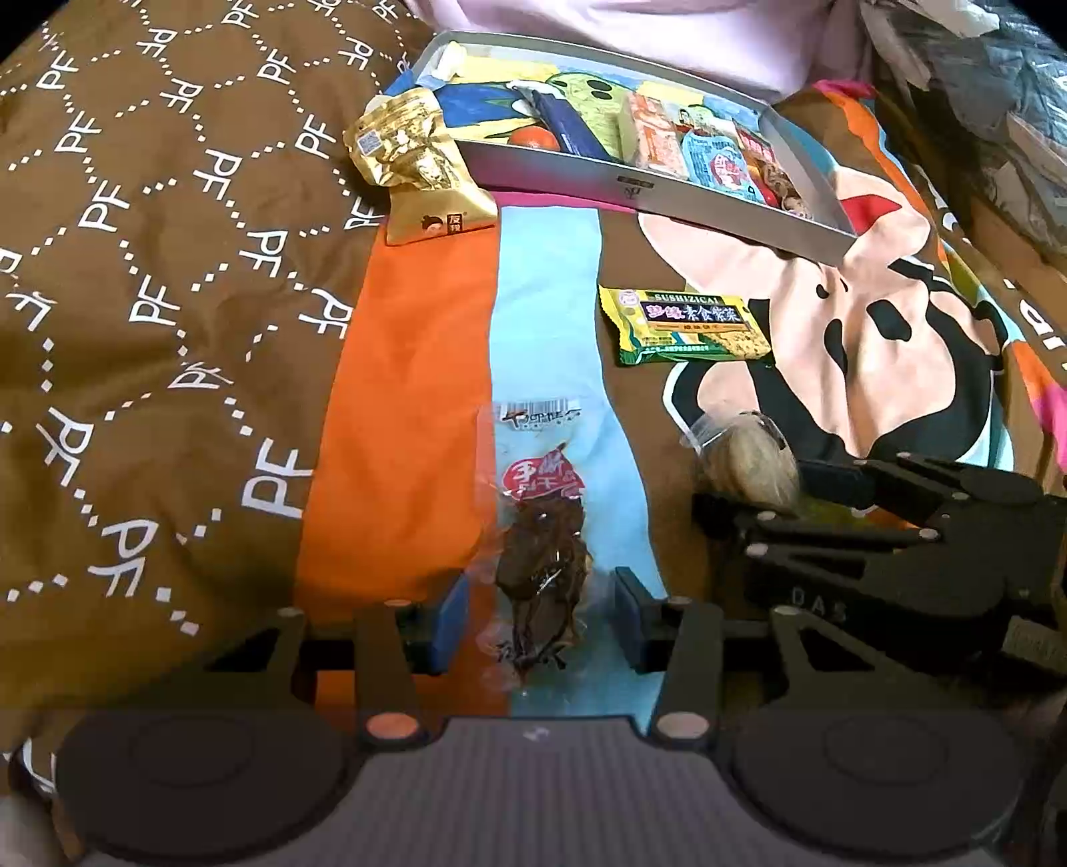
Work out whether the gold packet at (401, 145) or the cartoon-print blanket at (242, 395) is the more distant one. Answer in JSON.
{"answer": "gold packet"}
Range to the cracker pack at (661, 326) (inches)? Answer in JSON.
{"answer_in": 10.7}
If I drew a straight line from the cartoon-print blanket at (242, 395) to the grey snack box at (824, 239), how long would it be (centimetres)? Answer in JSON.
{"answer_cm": 38.0}
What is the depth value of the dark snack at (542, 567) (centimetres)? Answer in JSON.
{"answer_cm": 14.7}
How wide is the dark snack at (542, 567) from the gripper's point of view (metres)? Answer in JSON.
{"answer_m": 0.026}
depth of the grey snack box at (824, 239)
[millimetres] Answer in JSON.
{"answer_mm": 296}
